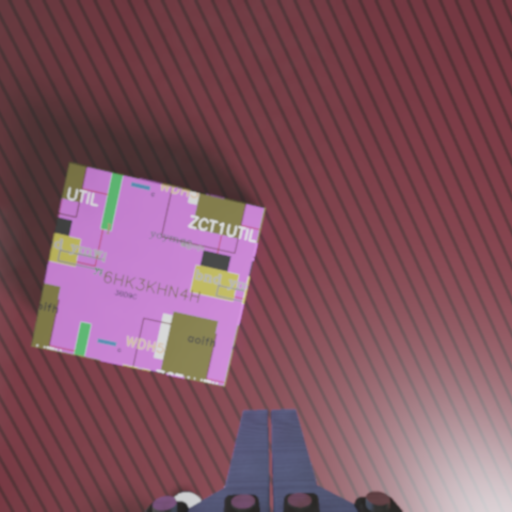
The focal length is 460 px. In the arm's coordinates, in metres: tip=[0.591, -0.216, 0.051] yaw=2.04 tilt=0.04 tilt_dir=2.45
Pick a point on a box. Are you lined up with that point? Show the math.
Box: pixel (147, 274)
Going straight down, the gripper lands at: (260, 345)
Gap right in the image: about -0.055 m
Gap up in the image: about 0.045 m
Image right, in the arm's axes = (cos(yaw), sin(yaw)) = (cos(2.04), sin(2.04)) = (-0.452, 0.892)
Image up, in the arm's axes = (-sin(yaw), cos(yaw)) = (-0.892, -0.452)
Move = gap right * image right + gap up * image up = -0.055 * (-0.452, 0.892) + 0.045 * (-0.892, -0.452) = (-0.015, -0.069) m
New position = tip + move = (0.591, -0.216) + (-0.015, -0.069) = (0.576, -0.285) m
Length of the move = sqrt((-0.015)^2 + (-0.069)^2) = 0.071 m
Lined up (within 0.02 m)? 0.071 >= 0.02, so no
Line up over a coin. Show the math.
Coin: pixel (188, 497)
Going straight down, the gripper lands at: (260, 345)
Gap right in the image: about -0.043 m
Gap up in the image: about -0.087 m
Image right, in the arm's axes = (cos(yaw), sin(yaw)) = (cos(2.04), sin(2.04)) = (-0.452, 0.892)
Image up, in the arm's axes = (-sin(yaw), cos(yaw)) = (-0.892, -0.452)
Move = gap right * image right + gap up * image up = -0.043 * (-0.452, 0.892) + (-0.087) * (-0.892, -0.452) = (0.097, 0.001) m
New position = tip + move = (0.591, -0.216) + (0.097, 0.001) = (0.688, -0.215) m
Length of the move = sqrt(0.097^2 + 0.001^2) = 0.097 m
Lined up before the move (within 0.02 m)? 0.097 >= 0.02, so no
